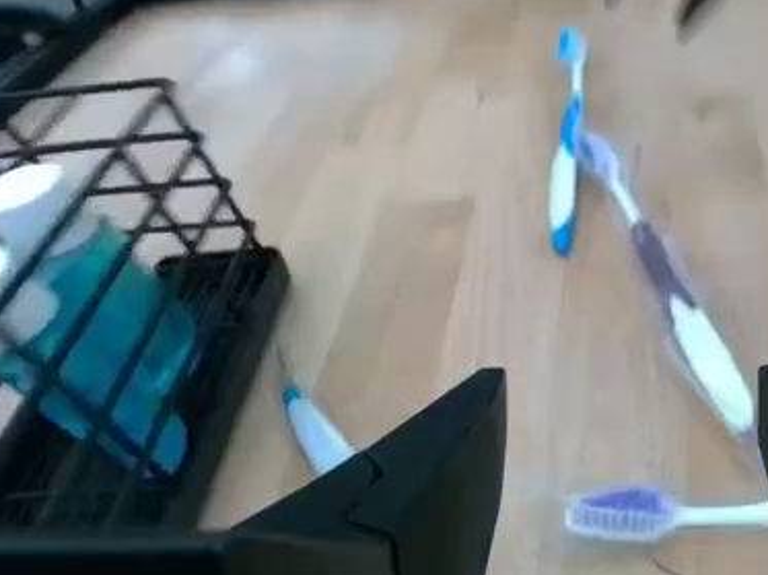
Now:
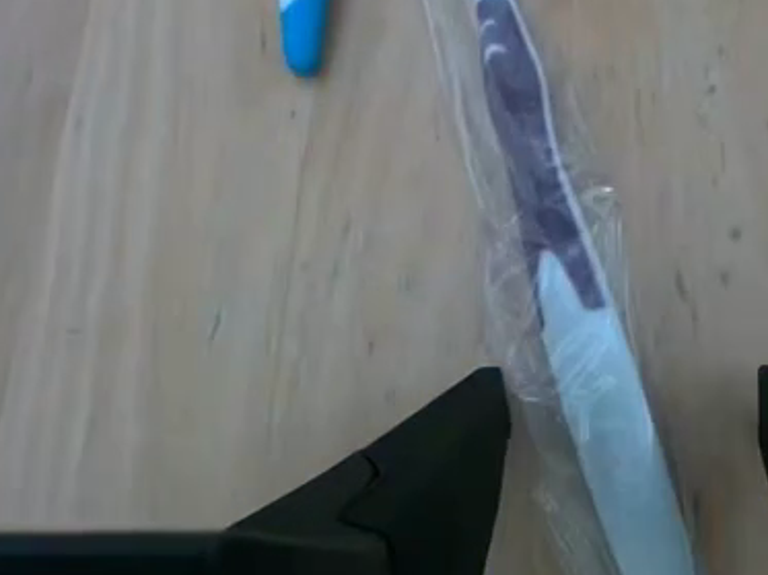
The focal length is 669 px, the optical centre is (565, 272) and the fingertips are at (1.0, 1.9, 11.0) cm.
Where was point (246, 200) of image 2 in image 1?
[538, 303]
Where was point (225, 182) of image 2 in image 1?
[529, 298]
